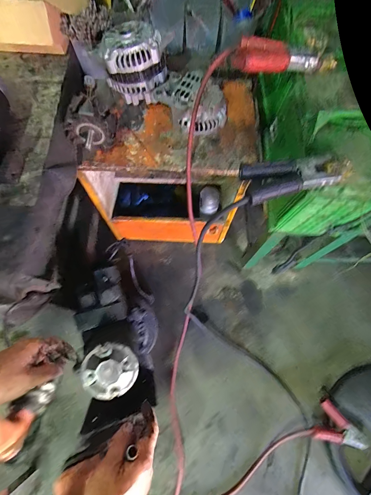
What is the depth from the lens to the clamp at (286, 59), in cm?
49.2
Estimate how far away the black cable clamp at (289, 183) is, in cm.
41.8
